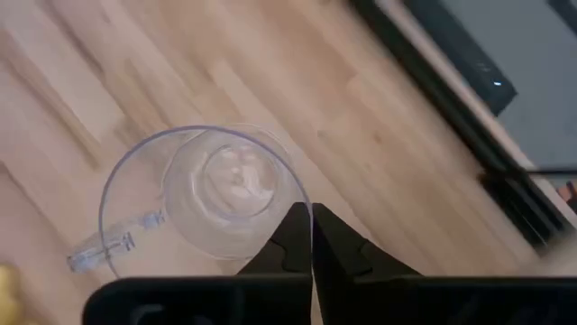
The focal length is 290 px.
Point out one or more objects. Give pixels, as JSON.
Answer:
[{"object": "clear cup", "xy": [203, 193]}]

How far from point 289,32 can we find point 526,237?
0.322 meters

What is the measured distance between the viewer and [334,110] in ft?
0.983

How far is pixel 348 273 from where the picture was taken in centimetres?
6.4

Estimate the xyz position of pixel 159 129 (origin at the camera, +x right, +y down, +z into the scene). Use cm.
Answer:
(-13.2, -3.6, 30.1)

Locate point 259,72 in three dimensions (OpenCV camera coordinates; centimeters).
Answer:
(-2.8, -9.5, 30.1)

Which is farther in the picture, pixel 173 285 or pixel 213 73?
pixel 213 73

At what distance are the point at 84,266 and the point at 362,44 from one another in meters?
0.371

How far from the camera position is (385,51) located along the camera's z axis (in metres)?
0.300

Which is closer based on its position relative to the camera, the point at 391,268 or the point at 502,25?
the point at 391,268

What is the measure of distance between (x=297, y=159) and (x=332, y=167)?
0.036 m

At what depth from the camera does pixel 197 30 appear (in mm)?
303

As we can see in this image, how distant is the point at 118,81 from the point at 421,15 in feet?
1.098

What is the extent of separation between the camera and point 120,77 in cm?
30.3

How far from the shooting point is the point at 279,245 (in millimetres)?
72

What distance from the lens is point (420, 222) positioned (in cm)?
29.7

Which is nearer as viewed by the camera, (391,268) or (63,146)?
(391,268)

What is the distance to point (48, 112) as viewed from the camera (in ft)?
0.998
